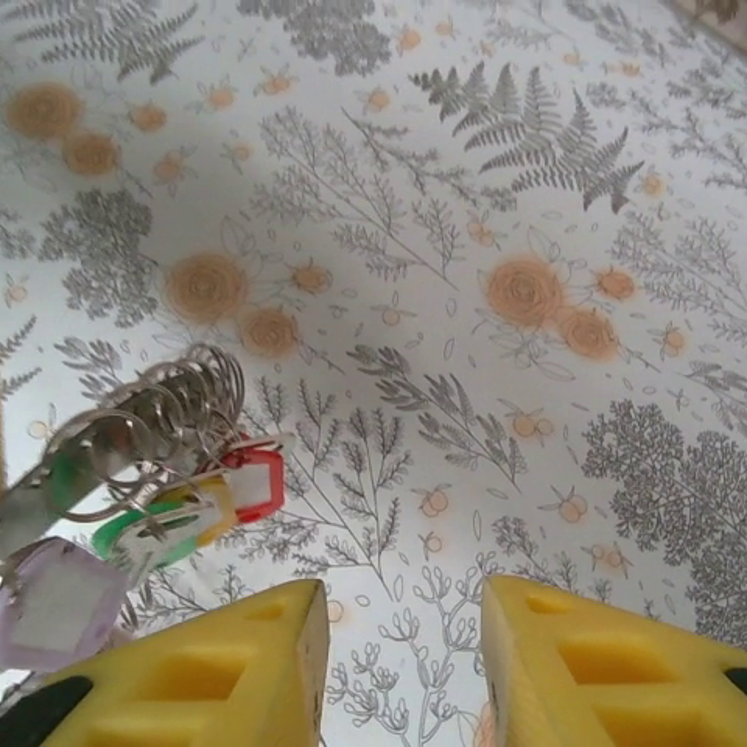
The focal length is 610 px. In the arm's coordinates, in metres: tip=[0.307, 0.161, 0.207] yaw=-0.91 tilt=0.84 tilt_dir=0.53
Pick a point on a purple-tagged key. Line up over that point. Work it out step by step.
Purple-tagged key: at (45, 629)
Going straight down, the gripper lands at: (342, 619)
Error right in the image ~ -0.064 m
Error up in the image ~ -0.003 m
Image right, in the arm's axes = (cos(yaw), sin(yaw)) = (cos(-0.91), sin(-0.91)) = (0.614, -0.790)
Image up, in the arm's axes = (-sin(yaw), cos(yaw)) = (0.790, 0.614)
Move = error right * image right + error up * image up = -0.064 * (0.614, -0.790) + (-0.003) * (0.790, 0.614) = (-0.042, 0.049) m
New position = tip + move = (0.307, 0.161) + (-0.042, 0.049) = (0.265, 0.210) m
Distance to move = sqrt((-0.042)**2 + 0.049**2) = 0.065 m
Lined up to begin with (within 0.02 m)? 0.065 >= 0.02, so no
